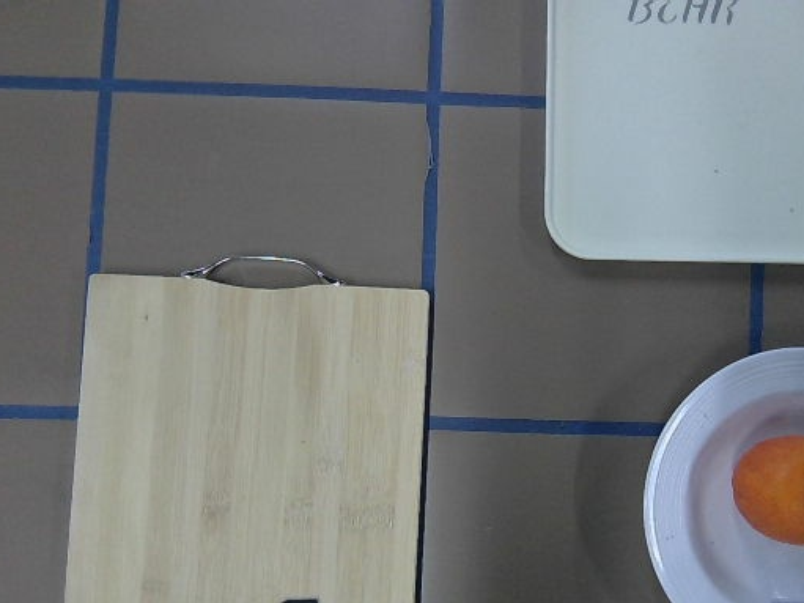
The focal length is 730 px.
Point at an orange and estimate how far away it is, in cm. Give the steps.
Location: (793, 484)
Endpoints: (793, 435), (793, 543)
Span in the image = 543 - 435 = 108 px
Real span: about 7.1 cm
Depth = focal length * real span / span in the image = 730 * 7.1 / 108 = 48.0 cm
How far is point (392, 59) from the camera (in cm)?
53.7
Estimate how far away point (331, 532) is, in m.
0.515
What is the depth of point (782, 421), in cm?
51.7
